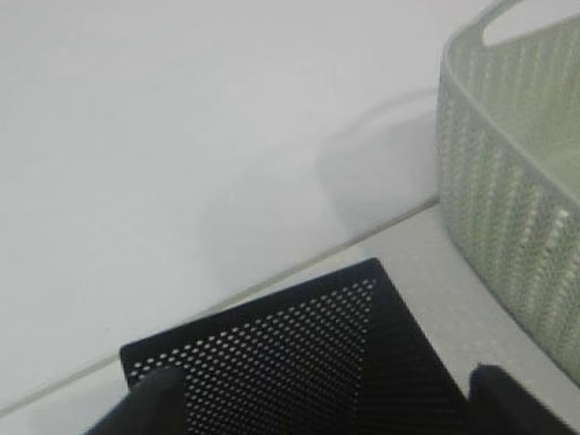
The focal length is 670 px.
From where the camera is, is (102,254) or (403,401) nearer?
(403,401)

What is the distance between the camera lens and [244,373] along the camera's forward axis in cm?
18.9

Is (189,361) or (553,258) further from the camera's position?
(553,258)

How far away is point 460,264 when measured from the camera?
318 millimetres

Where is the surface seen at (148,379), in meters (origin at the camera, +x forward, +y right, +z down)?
(0.112, -0.023, 0.027)

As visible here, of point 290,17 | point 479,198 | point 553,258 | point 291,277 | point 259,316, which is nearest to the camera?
point 259,316

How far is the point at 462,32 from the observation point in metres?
0.283

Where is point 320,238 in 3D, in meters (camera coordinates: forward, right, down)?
(0.330, 0.015, 0.010)

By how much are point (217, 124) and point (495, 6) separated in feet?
0.551

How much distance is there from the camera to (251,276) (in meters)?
0.315

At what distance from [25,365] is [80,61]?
217mm

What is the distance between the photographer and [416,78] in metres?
0.417

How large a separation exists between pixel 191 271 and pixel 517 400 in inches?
9.12

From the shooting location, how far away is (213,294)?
30.8 cm

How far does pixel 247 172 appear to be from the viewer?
36.2 cm

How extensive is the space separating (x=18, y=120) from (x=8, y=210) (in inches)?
2.82

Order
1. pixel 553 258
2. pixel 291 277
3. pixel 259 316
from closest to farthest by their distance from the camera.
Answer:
pixel 259 316
pixel 553 258
pixel 291 277

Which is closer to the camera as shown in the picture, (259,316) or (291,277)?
(259,316)

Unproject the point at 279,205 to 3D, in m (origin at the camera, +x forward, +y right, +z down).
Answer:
(0.346, -0.006, -0.006)

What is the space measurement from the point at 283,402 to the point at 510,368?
119 millimetres

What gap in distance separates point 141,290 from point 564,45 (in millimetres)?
232

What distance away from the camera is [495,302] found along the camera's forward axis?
0.302 m

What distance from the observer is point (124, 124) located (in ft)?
1.279
